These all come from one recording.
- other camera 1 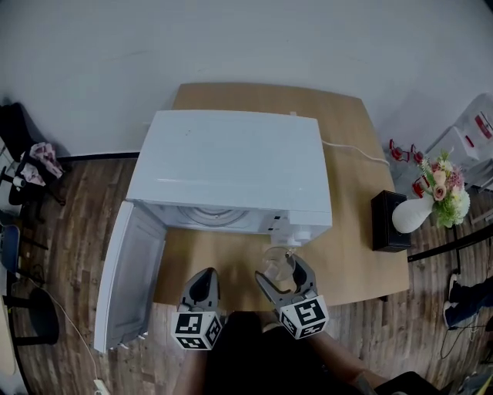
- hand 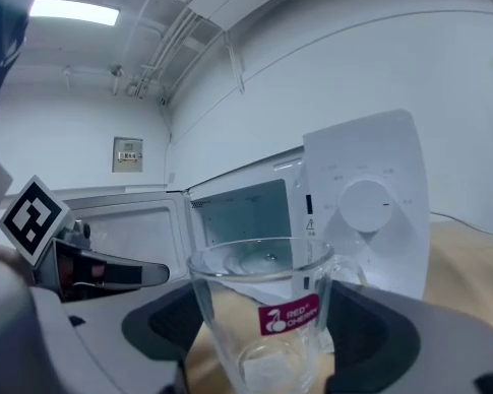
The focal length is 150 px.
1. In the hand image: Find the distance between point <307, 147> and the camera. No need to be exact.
5 in.
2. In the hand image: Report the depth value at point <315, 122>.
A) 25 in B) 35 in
B
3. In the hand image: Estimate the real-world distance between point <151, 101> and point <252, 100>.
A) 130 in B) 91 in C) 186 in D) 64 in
B
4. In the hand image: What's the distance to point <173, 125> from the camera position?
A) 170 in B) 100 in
B
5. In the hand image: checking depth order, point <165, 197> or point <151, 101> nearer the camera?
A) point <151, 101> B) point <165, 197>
B
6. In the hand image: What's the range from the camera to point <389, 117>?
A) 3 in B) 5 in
A
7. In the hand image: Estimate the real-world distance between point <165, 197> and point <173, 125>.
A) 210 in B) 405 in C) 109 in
C
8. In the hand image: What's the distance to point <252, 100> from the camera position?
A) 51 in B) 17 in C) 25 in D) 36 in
A
